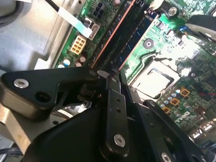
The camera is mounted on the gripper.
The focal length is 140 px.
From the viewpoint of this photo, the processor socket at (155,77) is 7.1 in away.
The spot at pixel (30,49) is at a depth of 7.2 in.
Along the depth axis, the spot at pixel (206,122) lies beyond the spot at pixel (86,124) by 5.9 in.
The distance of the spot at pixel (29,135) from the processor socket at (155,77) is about 6.1 in.
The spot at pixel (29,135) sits 2.4 in from the camera.
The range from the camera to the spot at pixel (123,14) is 4.7 in.
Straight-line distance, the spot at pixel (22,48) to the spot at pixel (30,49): 0.4 in.
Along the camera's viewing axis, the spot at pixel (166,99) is 7.8 in out.
